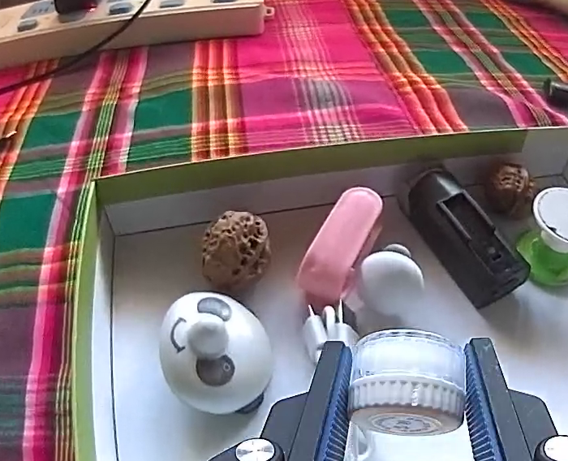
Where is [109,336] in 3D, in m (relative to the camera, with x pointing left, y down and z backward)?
(0.071, 0.041, -0.189)

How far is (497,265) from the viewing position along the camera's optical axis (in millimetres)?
183

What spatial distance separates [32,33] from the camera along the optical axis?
33.6cm

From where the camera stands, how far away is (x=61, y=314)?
0.199 metres

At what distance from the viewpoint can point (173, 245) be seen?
8.62 inches

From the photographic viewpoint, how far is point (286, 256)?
21.3 centimetres

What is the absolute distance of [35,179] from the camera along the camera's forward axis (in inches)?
10.05

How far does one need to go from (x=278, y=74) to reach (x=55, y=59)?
0.185 meters

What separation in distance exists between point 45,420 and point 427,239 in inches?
6.97

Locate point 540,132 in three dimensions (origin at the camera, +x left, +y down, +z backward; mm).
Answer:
(-125, -49, -220)

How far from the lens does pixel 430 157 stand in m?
0.220

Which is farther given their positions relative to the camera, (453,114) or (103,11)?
(103,11)

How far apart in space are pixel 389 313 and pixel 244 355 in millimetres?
59

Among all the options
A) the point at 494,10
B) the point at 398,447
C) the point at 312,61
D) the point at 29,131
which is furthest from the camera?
the point at 494,10

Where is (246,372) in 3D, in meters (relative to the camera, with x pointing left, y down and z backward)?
(0.014, 0.047, -0.163)

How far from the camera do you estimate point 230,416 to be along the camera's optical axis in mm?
167

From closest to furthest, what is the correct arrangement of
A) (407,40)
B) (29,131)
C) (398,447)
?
(398,447) → (29,131) → (407,40)

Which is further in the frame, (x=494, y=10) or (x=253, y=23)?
(x=494, y=10)

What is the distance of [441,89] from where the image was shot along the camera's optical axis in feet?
0.990

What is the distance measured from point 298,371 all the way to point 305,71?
0.211 meters

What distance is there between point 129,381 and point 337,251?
9.3 cm

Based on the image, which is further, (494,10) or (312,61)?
(494,10)

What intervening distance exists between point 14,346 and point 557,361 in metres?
0.226
